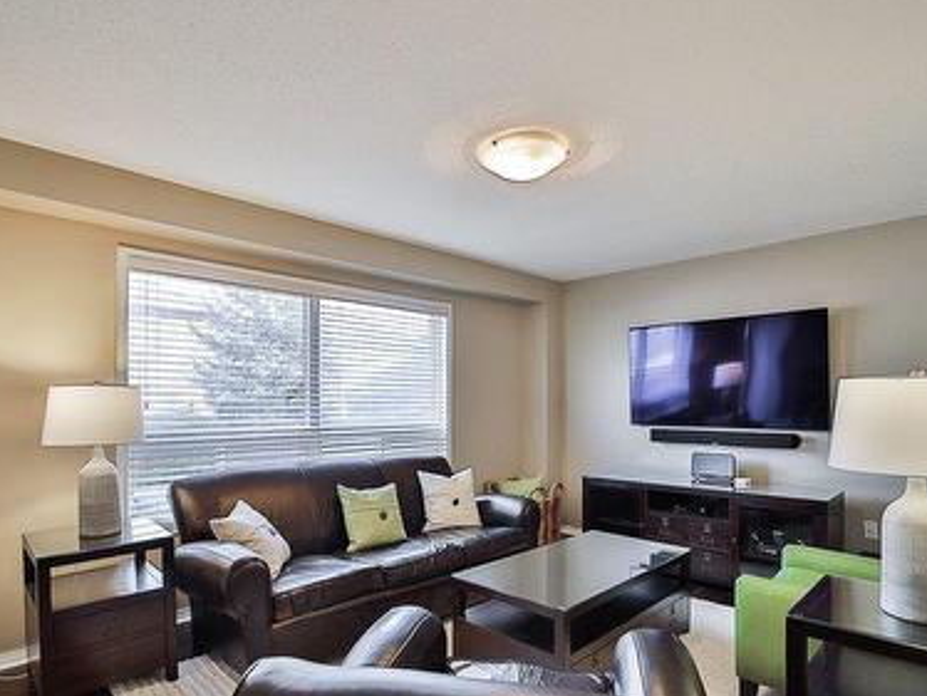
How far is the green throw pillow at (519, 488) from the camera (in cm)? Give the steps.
Edge pixels: (495, 488), (543, 487)
Physical size: about 39.1 cm
Size in pixels = sqrt((543 - 495)^2 + (488 - 487)^2) = 48 px
Focal length: about 550 px
Distance from the camera = focal length * physical size / size in pixels = 550 * 39.1 / 48 = 448.0 cm
